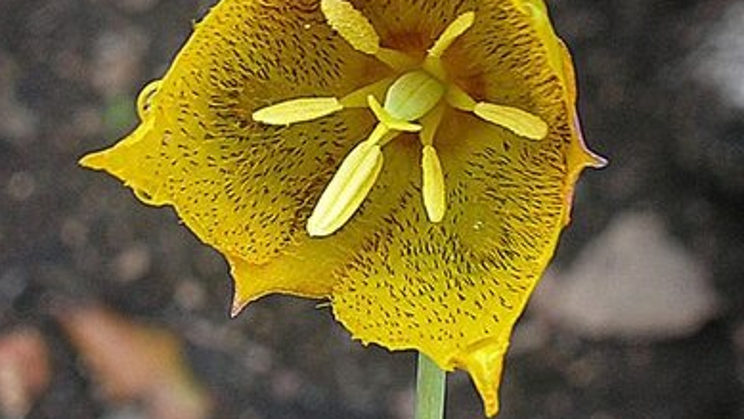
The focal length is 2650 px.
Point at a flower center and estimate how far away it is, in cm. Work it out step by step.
Position in the image: (394, 115)
Edges: (310, 215), (475, 20)
Size in the image = √((475 − 310)² + (215 − 20)²) = 255 px
Actual size ≈ 2.5 cm
Depth = focal length × actual size / size in the image = 2650 × 2.5 / 255 = 26.0 cm
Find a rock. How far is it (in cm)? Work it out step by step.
Position in the image: (630, 286)
Edges: (536, 293), (708, 280)
Size in the image = √((708 − 536)² + (293 − 280)²) = 172 px
Actual size ≈ 2.6 cm
Depth = focal length × actual size / size in the image = 2650 × 2.6 / 172 = 40.1 cm
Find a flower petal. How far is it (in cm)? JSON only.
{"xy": [226, 136], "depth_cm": 26.9}
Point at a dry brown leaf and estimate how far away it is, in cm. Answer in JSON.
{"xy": [138, 368], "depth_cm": 39.7}
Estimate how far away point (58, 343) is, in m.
0.399
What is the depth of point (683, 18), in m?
0.402
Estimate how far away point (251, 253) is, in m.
0.266
